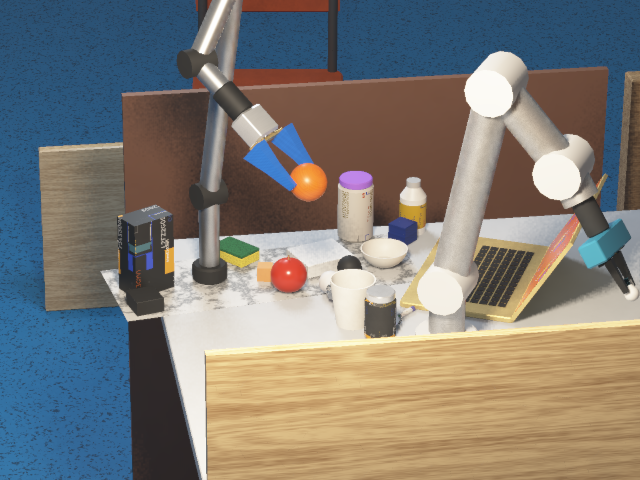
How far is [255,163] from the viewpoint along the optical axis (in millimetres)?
4744

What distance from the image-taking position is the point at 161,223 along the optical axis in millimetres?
5050

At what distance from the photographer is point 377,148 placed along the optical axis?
5.713m

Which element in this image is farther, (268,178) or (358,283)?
(268,178)

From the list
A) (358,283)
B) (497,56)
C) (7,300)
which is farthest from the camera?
(7,300)

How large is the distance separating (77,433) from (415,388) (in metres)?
2.323

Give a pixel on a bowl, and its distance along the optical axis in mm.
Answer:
(384, 252), 5262 mm

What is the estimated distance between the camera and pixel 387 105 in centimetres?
567.2

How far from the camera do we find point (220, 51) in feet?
15.997

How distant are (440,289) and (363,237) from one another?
54.0cm

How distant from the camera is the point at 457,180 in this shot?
472.4cm

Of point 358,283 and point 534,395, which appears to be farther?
point 358,283

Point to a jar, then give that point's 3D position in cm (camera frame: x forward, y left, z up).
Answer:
(355, 206), at (528.1, -7.4, 7.0)

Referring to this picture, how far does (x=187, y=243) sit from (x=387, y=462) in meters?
1.149

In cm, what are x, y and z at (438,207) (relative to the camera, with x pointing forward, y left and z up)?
(580.3, -27.3, 7.5)

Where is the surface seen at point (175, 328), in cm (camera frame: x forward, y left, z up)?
(496.8, 28.4, -17.4)

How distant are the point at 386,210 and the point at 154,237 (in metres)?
0.881

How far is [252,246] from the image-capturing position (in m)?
5.242

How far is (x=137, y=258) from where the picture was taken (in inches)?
198.51
